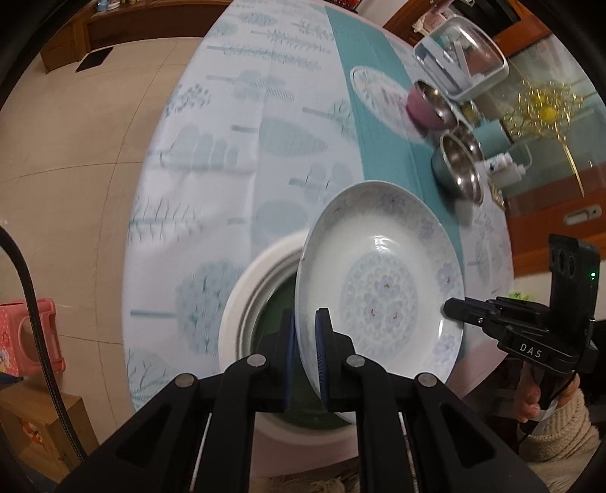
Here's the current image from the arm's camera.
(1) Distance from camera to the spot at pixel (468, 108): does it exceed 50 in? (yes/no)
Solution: no
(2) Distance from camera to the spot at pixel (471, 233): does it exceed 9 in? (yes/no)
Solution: yes
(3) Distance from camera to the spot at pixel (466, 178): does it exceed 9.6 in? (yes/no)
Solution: yes
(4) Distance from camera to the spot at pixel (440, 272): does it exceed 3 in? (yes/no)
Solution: yes
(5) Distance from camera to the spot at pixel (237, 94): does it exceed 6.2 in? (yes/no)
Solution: yes
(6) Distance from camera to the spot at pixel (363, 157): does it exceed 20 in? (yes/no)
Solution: no
